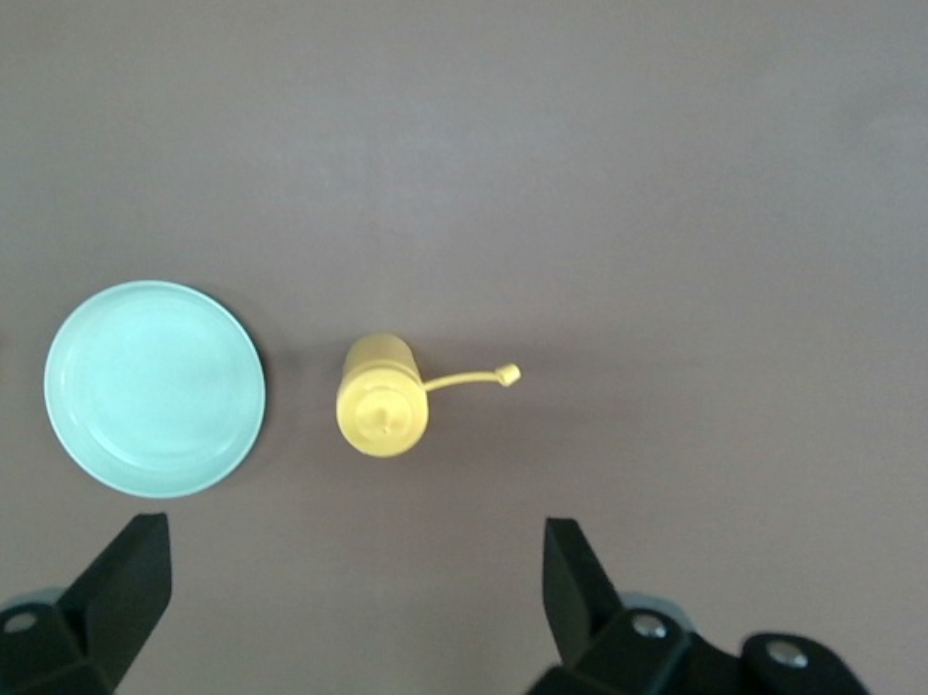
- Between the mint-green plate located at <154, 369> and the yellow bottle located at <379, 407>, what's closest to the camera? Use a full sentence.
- Of the mint-green plate located at <154, 369> and the yellow bottle located at <379, 407>, the one in front from the camera's view is the yellow bottle.
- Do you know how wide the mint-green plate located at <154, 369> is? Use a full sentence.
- In reality, the mint-green plate located at <154, 369> is 0.198 m wide.
